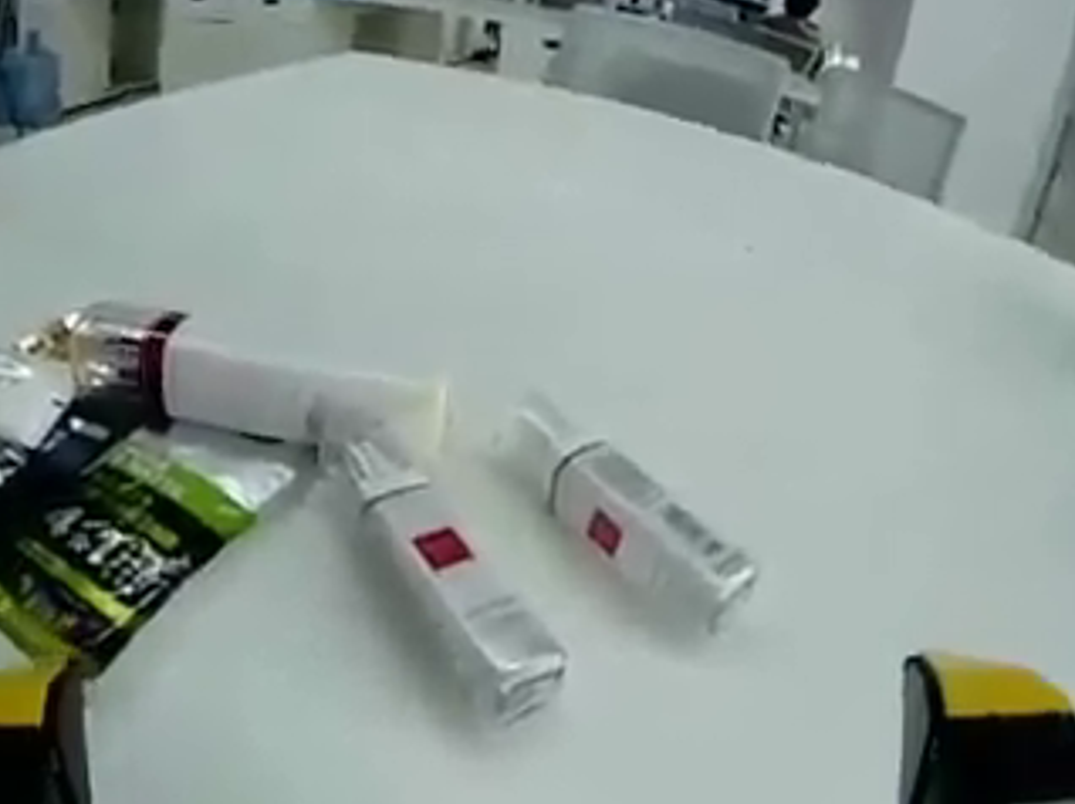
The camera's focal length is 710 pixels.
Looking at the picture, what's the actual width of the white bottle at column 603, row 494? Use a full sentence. A grasp on the white bottle at column 603, row 494 requires a jaw opening of about 0.034m.
